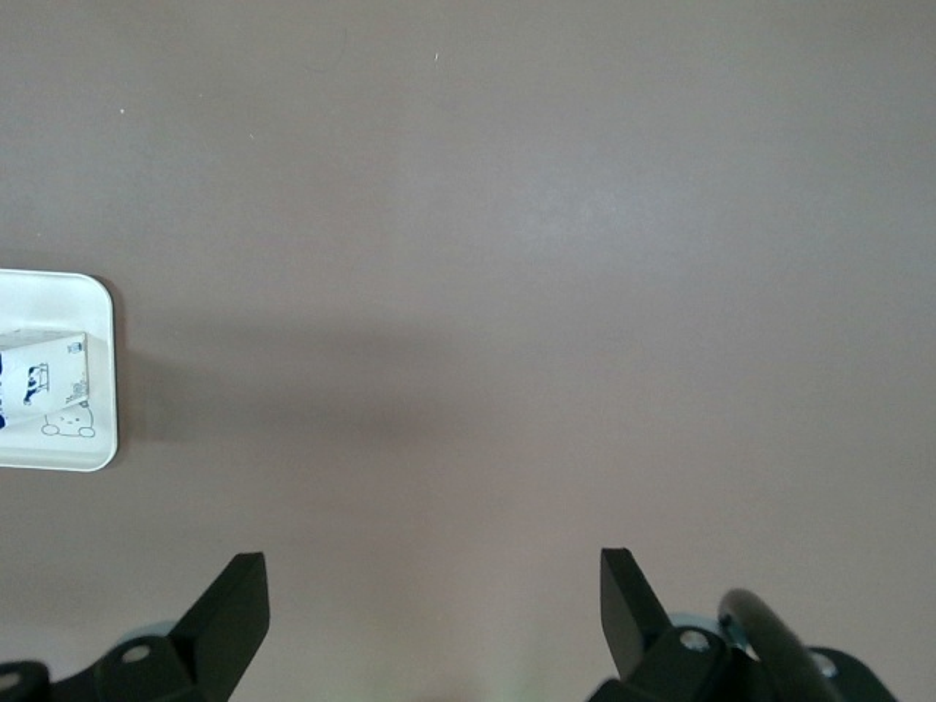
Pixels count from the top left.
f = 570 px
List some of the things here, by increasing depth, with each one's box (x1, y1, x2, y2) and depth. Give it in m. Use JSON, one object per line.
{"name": "white small box", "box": [0, 329, 89, 430], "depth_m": 0.550}
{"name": "white rectangular tray", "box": [0, 269, 118, 472], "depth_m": 0.627}

